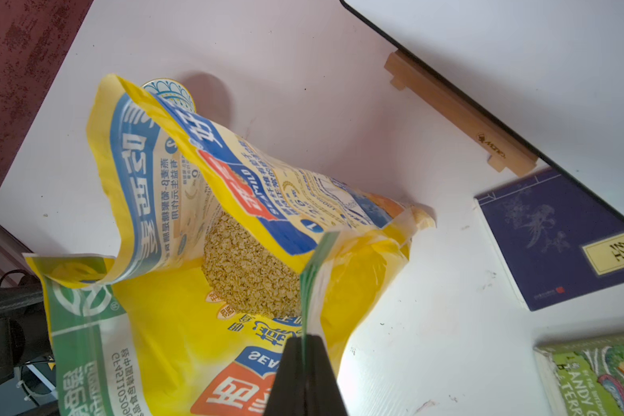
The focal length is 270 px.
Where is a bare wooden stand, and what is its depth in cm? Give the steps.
Location: (509, 154)
Edges: (386, 60), (527, 172)
Span in pixels = sqrt((527 - 386)**2 + (172 - 60)**2) = 180 px
Physical span ~ 18.9 cm
Distance = focal length * physical span / span in pixels = 270 * 18.9 / 180 = 28.4 cm
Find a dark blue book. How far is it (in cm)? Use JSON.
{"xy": [568, 249], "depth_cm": 30.2}
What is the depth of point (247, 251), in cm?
23.8
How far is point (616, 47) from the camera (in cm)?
20.1
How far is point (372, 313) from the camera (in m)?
0.346
